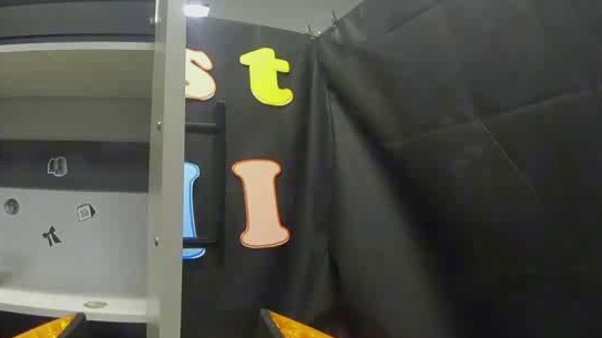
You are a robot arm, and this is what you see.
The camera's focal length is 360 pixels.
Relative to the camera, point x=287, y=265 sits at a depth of one hundred thirteen centimetres.
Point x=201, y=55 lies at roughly one hundred sixteen centimetres from the camera.
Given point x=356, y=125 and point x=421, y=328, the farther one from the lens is point x=356, y=125.
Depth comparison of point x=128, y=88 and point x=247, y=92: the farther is point x=247, y=92.
